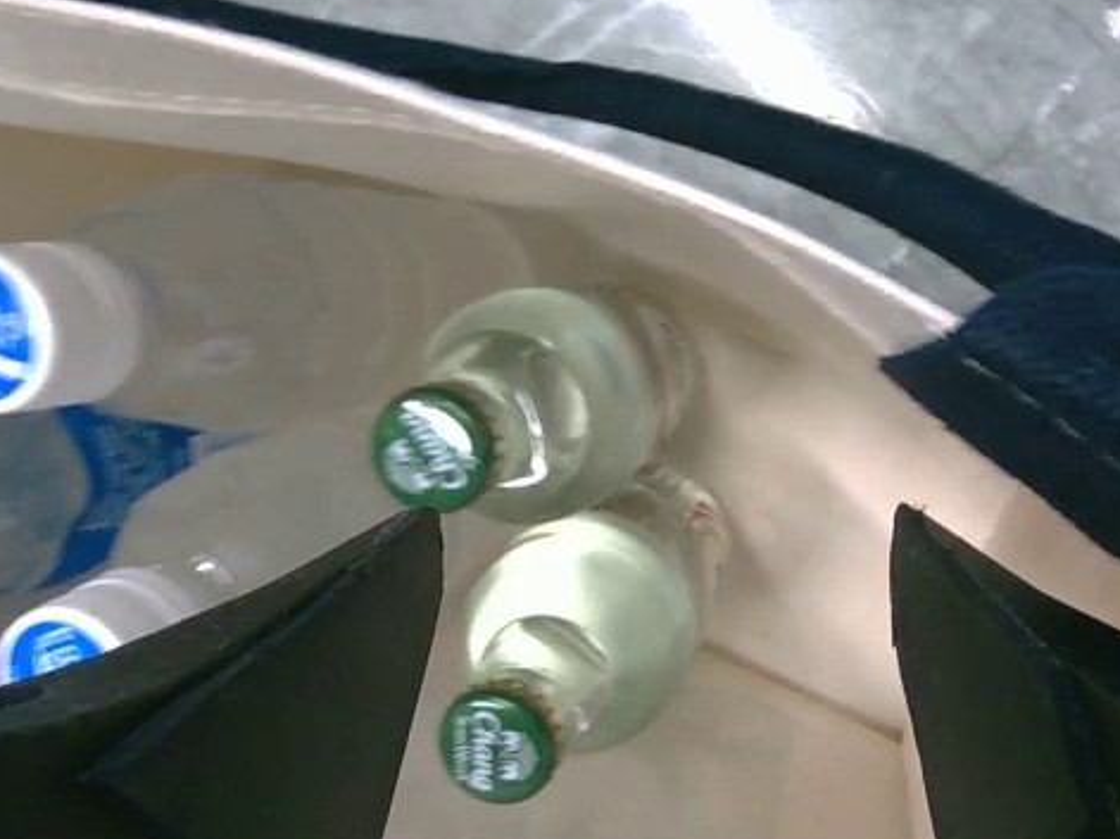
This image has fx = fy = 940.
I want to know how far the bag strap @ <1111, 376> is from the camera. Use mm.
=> ~89 mm.
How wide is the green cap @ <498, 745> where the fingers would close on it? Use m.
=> ~0.026 m.
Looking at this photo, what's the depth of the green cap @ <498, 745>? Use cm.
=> ~20.1 cm.
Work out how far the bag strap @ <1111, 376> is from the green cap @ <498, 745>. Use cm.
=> ~15.8 cm.
